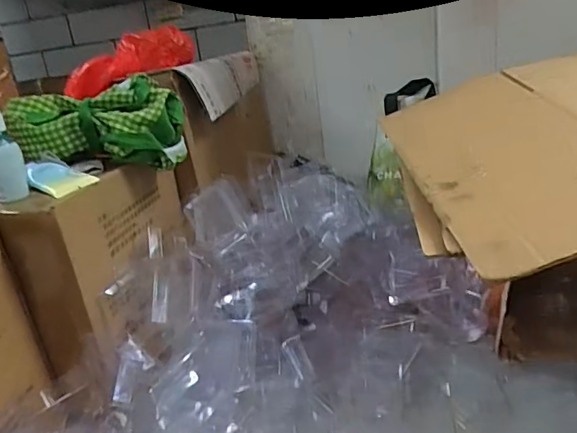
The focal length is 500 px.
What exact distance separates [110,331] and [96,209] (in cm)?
14.5

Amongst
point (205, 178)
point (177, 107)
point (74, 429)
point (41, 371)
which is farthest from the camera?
point (205, 178)

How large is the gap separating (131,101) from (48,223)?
0.692 feet

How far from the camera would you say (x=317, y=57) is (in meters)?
1.011

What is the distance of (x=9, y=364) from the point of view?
52.3cm

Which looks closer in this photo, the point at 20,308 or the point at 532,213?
the point at 532,213

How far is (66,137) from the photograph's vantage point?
0.635 meters

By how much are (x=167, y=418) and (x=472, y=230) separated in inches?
13.53

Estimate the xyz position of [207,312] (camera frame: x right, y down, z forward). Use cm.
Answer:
(-9.4, 11.2, 57.8)

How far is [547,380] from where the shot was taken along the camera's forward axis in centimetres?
56.6

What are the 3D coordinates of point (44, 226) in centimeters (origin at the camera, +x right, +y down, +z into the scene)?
(-25.0, 1.0, 51.2)

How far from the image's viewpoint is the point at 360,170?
104.9 cm

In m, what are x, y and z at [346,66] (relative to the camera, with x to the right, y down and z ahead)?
(0.116, -0.301, 0.998)

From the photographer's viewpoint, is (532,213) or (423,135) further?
(423,135)

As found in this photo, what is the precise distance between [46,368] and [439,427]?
0.441 meters

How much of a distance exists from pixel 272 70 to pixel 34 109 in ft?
1.737

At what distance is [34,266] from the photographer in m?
0.543

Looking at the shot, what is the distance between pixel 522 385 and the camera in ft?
1.846

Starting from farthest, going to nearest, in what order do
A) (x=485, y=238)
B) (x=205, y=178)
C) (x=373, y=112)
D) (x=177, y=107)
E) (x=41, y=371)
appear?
(x=373, y=112) > (x=205, y=178) > (x=177, y=107) > (x=41, y=371) > (x=485, y=238)

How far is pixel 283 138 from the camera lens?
1.092 metres

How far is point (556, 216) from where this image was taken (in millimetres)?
424

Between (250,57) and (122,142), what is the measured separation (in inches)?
16.63

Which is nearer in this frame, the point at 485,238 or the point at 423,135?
the point at 485,238
